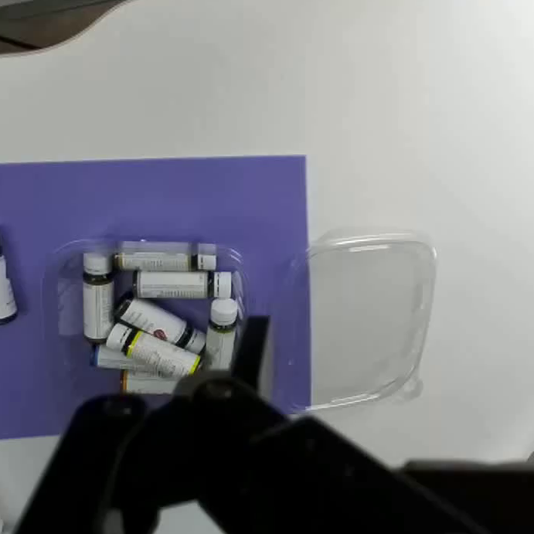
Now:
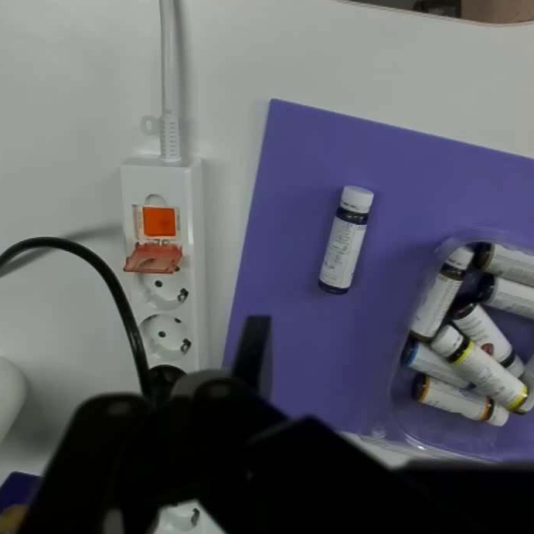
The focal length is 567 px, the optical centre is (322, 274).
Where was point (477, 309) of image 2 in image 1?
[134, 303]
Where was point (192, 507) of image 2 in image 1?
out of view
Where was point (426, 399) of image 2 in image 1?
[128, 390]
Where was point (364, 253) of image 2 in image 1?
[17, 281]
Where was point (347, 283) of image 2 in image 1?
[7, 312]
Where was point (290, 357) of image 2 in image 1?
[4, 384]
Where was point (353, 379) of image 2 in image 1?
[71, 387]
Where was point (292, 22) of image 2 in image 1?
out of view
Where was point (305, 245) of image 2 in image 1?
out of view
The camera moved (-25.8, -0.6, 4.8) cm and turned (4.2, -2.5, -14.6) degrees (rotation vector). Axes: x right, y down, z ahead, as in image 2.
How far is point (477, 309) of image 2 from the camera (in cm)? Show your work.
In image 1: (134, 303)
Lens distortion: small
With the camera's turn undone = (134, 303) rotated by (-4.2, 2.5, 14.6) degrees = (154, 299)
Shift in x = 154 - 477 = -323 px
Pixels from centre = 154 - 322 = -168 px
Depth = (focal length * move right - pixels from centre * move ahead) / shift = (567 * (-25.8) - (-168) * 4.8) / (-323) = (-14628.6 - (-806.4)) / (-323) = -13822.2 / (-323) = 42.8 cm
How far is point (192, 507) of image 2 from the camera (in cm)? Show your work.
In image 1: out of view, so can't triangulate
Depth by eye: about 49.5 cm
